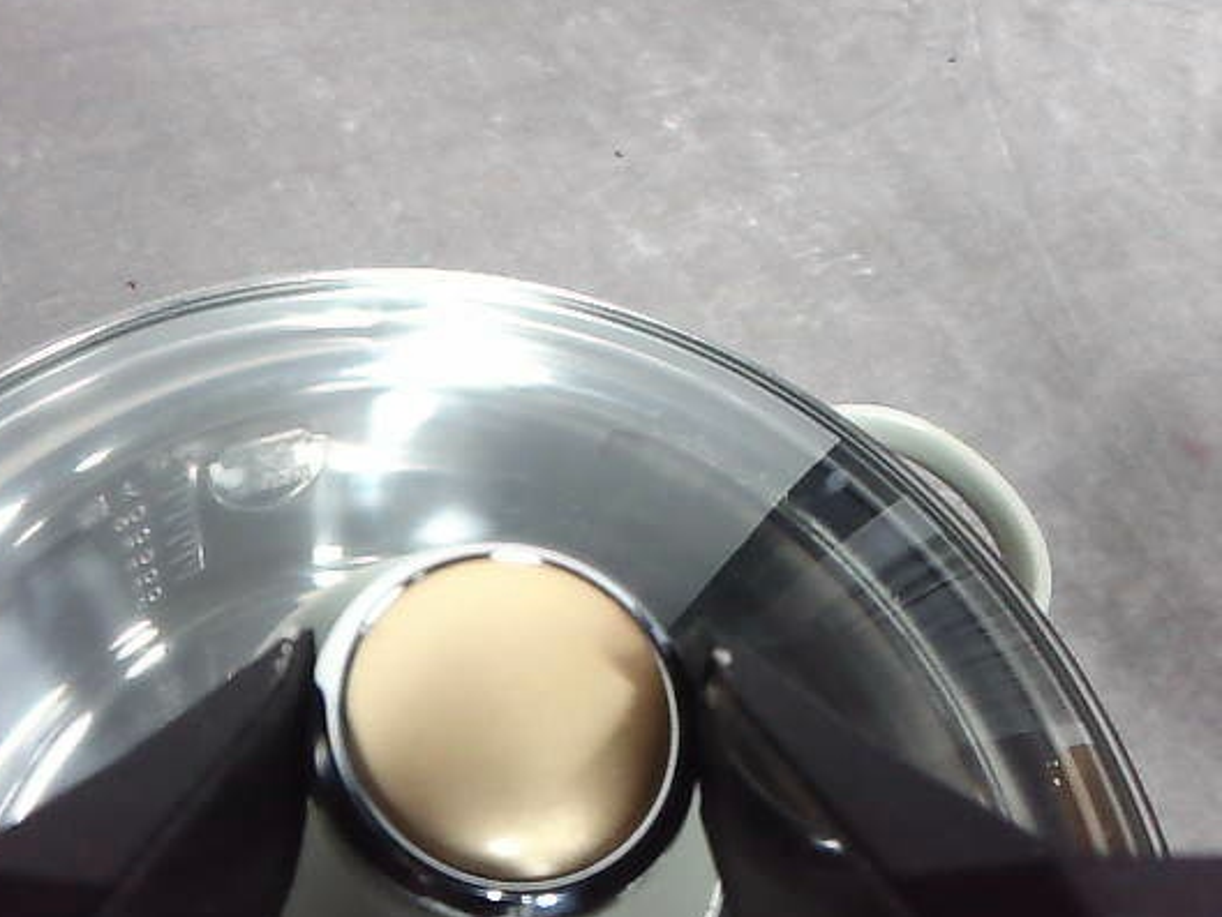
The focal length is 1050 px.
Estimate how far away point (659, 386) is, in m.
0.232
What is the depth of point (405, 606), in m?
0.124
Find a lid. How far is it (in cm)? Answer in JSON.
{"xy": [100, 530], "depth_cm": 21.3}
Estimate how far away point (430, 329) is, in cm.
23.1
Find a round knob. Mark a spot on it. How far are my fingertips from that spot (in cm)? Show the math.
Where the fingertips would meet: pixel (500, 663), depth ~ 13.3 cm
Round knob: pixel (507, 687), depth ~ 11.9 cm
Ahead = object depth - fingertip depth = 11.9 - 13.3 = -1.4 cm
Right of the fingertips ~ 0.1 cm
Down from the fingertips ~ 0.0 cm
Total distance = sqrt(ahead**2 + right**2 + down**2) = sqrt((-1.4)**2 + 0.1**2 + 0.0**2) = 1.4 cm
